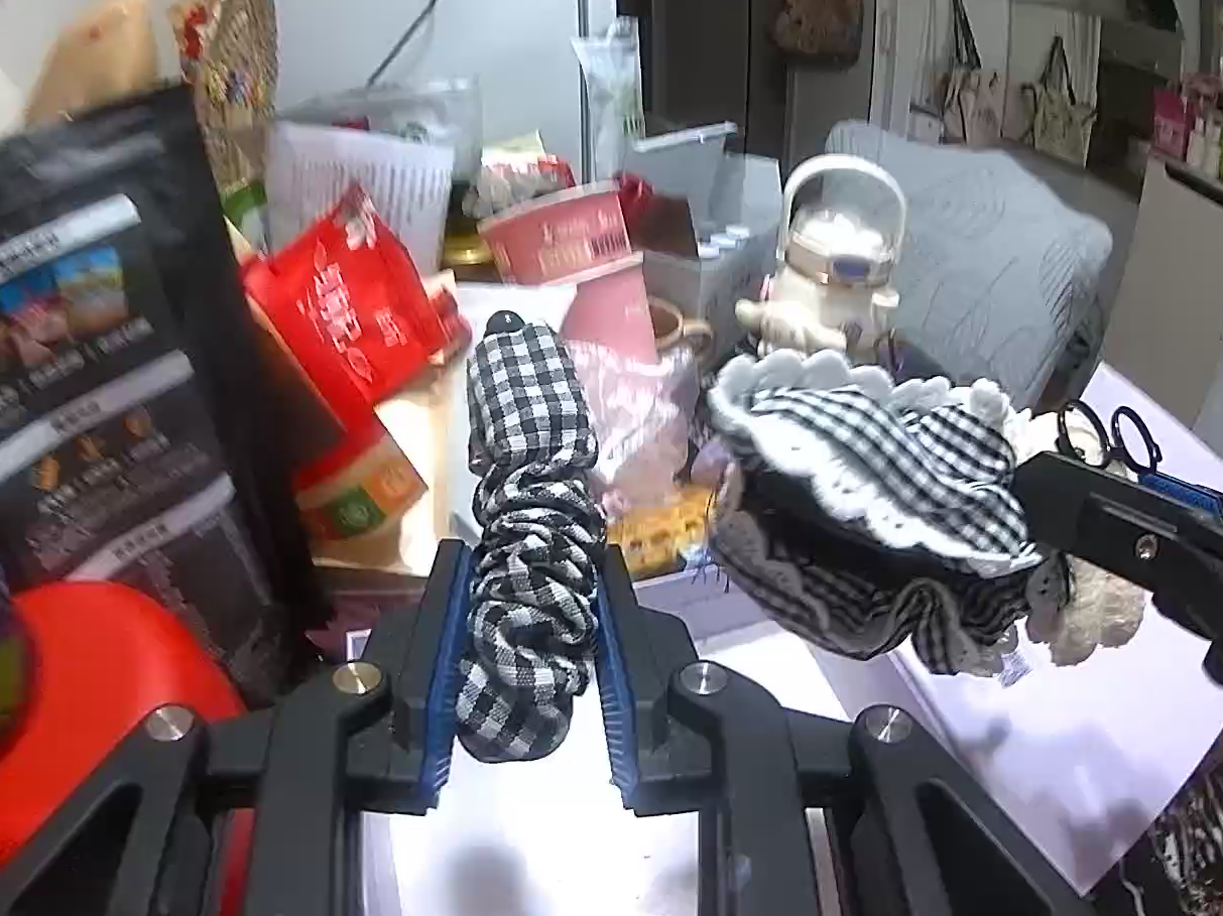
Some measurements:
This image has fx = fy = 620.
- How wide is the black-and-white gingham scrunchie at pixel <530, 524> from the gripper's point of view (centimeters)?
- 2.2cm
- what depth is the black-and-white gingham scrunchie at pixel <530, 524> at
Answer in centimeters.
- 10.5cm
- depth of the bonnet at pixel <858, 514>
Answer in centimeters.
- 9.6cm
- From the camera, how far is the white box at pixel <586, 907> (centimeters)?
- 18.0cm
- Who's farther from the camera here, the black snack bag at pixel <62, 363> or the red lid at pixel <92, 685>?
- The black snack bag
